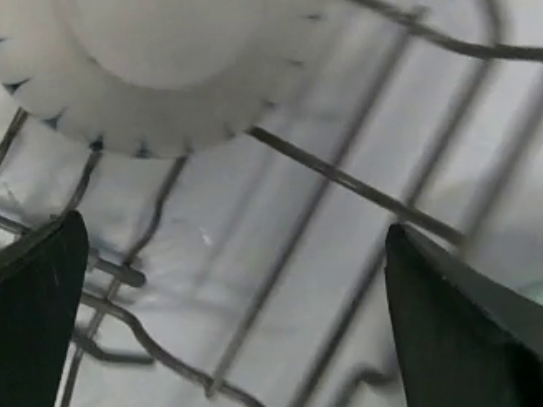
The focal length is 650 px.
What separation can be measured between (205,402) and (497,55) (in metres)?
0.188

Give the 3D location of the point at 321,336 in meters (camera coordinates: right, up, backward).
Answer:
(0.021, -0.056, -0.282)

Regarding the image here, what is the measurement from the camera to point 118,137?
0.186 m

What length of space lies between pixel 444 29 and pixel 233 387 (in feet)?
0.565

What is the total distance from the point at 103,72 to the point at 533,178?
0.671 feet

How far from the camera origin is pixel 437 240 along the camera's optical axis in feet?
0.939

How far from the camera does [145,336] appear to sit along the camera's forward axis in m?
0.259

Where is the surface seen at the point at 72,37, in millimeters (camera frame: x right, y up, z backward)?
(-52, 43, -166)

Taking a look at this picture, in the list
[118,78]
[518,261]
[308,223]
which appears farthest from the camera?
[518,261]

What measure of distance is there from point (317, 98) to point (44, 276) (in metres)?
0.155

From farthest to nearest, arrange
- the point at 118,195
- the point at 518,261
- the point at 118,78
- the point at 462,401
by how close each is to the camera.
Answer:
the point at 518,261, the point at 118,195, the point at 118,78, the point at 462,401

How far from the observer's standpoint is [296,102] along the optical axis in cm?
25.3

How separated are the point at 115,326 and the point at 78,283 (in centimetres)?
11.2

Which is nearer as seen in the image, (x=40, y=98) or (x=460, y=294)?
(x=460, y=294)

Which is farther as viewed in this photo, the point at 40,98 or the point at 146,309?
the point at 146,309

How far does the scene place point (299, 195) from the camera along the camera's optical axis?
0.862ft

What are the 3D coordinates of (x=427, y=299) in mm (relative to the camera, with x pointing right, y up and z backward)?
(27, -16, -114)

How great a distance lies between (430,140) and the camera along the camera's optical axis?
10.77 inches

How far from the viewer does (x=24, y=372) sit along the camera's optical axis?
11.5 cm

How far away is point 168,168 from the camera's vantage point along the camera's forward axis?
245mm

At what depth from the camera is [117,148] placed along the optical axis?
0.627 feet

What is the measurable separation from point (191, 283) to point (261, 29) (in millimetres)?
118

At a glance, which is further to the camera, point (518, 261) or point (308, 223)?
point (518, 261)
